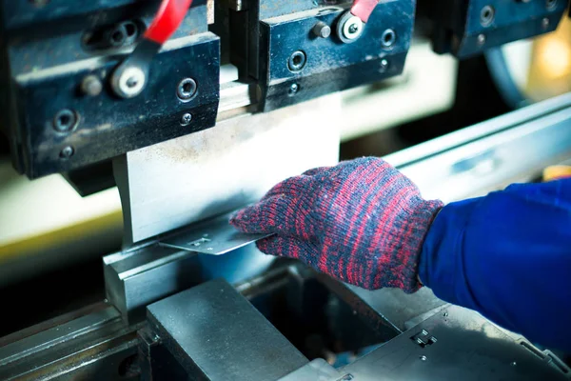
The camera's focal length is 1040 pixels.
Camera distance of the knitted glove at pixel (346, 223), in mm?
Looks like 965 millimeters.
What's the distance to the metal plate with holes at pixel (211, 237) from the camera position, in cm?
Close to 105.8 centimeters.
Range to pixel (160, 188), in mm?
I'd estimate 1024 millimeters.
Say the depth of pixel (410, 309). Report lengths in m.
Maybe 1.062 meters.
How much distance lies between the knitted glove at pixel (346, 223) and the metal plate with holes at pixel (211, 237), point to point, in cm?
Roughly 16.2 centimeters in a straight line.
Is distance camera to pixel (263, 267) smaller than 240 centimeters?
Yes
